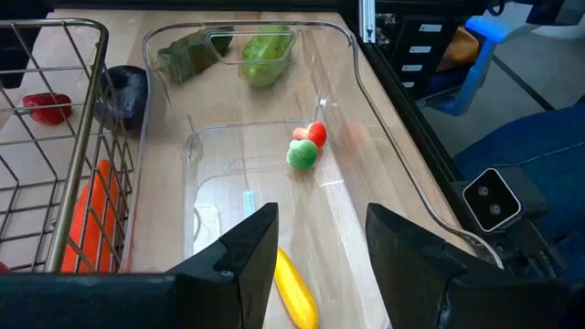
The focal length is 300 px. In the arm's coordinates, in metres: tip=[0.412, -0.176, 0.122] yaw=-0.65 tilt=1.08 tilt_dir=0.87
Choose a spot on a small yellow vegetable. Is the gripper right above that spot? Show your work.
Small yellow vegetable: at (297, 291)
Spot straight below the gripper: (294, 314)
Error right in the picture ~ 0.002 m
Error up in the picture ~ 0.014 m
Picture right, in the arm's axes = (cos(yaw), sin(yaw)) = (cos(-0.65), sin(-0.65)) = (0.796, -0.605)
Picture up, in the arm's axes = (-sin(yaw), cos(yaw)) = (0.605, 0.796)
Move = error right * picture right + error up * picture up = 0.002 * (0.796, -0.605) + 0.014 * (0.605, 0.796) = (0.010, 0.010) m
Target = tip + move = (0.412, -0.176) + (0.010, 0.010) = (0.422, -0.166) m
Length of the move = sqrt(0.010**2 + 0.010**2) = 0.014 m
Lined up (within 0.02 m)? 0.014 < 0.02, so yes
